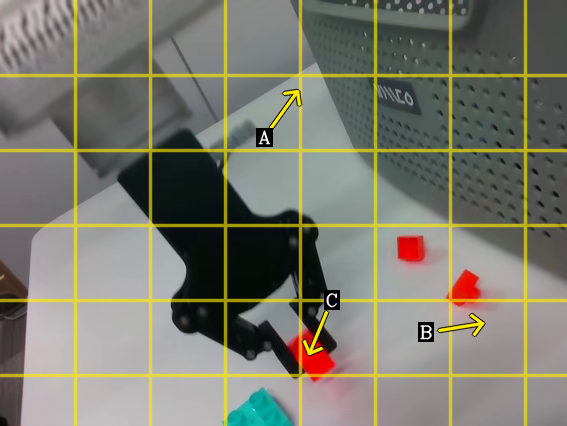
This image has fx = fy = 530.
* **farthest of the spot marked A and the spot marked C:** spot marked A
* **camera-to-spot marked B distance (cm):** 30.9
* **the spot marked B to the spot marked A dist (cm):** 47.0
